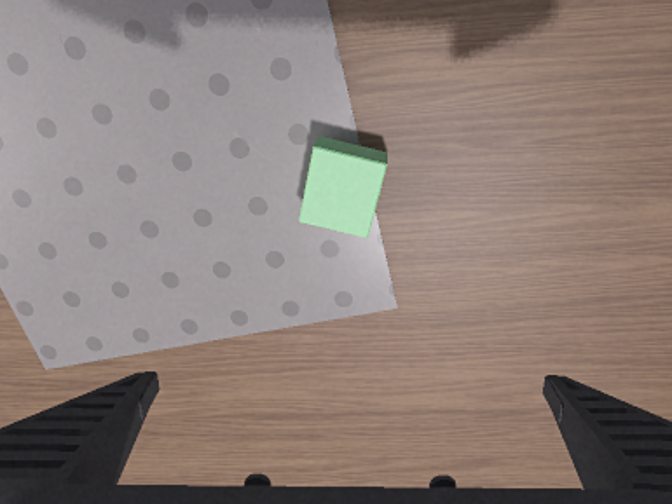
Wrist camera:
the block seen at [342, 187] to the point at [233, 51] straight line ... 9.6 cm.
distance the point at [301, 405] to the point at [486, 114] ... 23.6 cm.
depth to the block seen at [342, 187] ... 31.6 cm.
distance between the point at [559, 478] and the point at [568, 63] ... 29.6 cm.
nearer item, the point at [301, 405] vs the point at [363, 82] ... The point at [363, 82].
the point at [486, 114] depth from viewpoint ... 32.2 cm.
